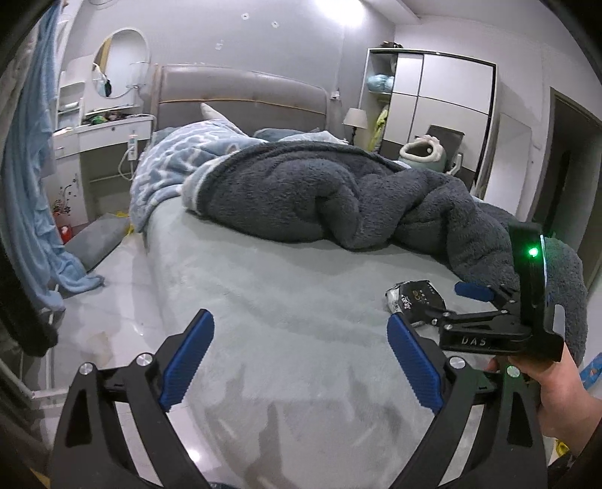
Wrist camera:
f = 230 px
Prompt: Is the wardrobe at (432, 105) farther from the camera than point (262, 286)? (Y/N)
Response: Y

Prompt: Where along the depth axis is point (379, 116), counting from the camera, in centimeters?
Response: About 232.7 cm

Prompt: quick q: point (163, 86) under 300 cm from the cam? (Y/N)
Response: Y

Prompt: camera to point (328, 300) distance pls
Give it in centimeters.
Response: About 27.5 cm

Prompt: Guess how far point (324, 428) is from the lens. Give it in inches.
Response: About 5.7 in

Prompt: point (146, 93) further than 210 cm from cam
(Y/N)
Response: N

